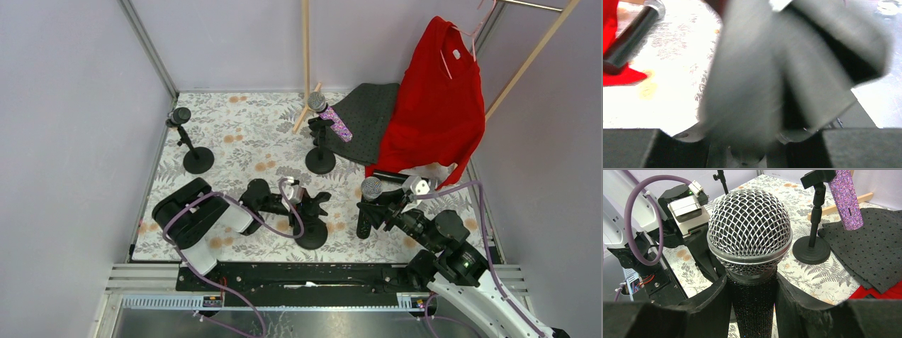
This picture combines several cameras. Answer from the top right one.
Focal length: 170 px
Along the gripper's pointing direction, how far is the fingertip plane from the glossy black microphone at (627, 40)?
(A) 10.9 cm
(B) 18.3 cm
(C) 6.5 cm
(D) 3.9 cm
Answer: B
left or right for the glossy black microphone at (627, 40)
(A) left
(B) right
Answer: A
